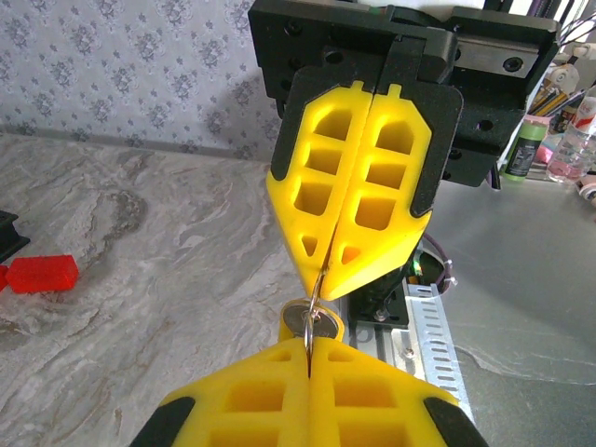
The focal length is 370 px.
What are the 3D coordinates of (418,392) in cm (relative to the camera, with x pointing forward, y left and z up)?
(6.4, -2.1, -3.0)

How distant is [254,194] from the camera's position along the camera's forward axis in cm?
60.0

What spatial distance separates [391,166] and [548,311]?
471mm

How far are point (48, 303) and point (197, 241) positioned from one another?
0.597 ft

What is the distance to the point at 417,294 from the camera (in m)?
0.465

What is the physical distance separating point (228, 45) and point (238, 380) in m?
0.671

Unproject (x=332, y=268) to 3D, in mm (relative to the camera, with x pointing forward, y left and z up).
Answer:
(106, -9, -13)

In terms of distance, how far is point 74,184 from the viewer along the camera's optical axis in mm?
577

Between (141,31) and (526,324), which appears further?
(141,31)

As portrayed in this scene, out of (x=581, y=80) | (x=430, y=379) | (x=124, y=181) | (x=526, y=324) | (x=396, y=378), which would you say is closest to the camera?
(x=396, y=378)

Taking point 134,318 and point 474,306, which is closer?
point 134,318

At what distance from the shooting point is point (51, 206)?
53.2cm

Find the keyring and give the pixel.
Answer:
[309, 328]

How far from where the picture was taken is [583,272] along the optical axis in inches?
20.51

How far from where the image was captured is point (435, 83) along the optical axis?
108mm

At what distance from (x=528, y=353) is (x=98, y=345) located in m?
0.466

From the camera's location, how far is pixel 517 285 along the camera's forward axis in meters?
0.490

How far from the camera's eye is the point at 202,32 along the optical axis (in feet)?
2.049
